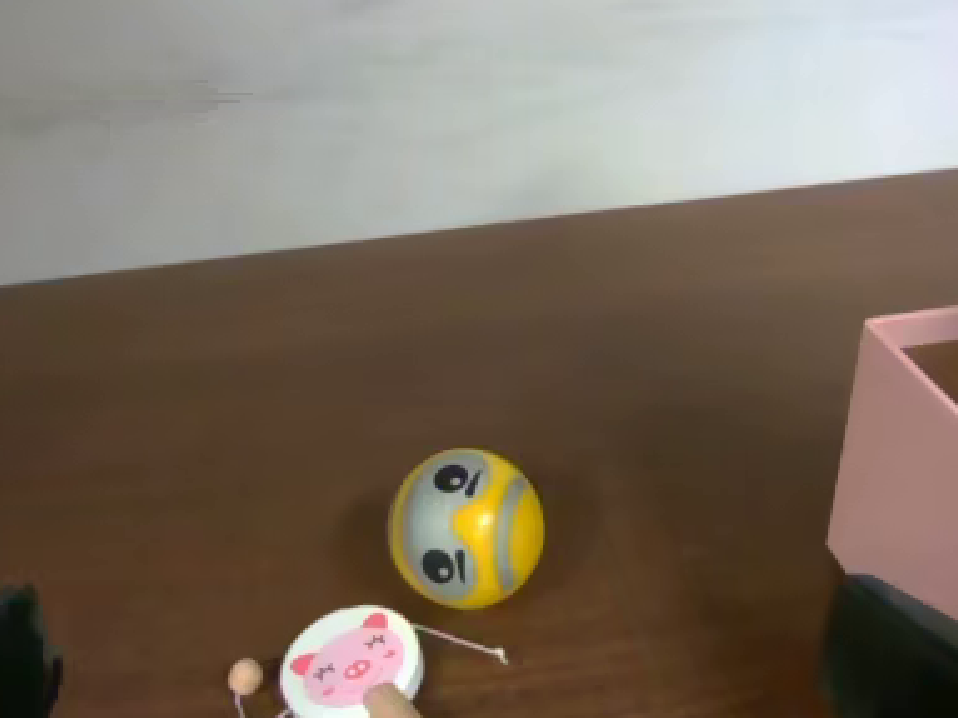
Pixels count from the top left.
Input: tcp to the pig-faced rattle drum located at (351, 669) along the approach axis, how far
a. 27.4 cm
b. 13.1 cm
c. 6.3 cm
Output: b
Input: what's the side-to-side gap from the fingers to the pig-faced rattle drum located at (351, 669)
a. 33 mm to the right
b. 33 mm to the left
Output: b
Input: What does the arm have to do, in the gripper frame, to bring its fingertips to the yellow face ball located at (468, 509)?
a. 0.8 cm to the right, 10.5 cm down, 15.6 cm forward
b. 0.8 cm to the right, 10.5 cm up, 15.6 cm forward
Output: a
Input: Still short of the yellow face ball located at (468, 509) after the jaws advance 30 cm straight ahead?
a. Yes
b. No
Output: b
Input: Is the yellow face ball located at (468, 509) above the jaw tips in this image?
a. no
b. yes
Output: b
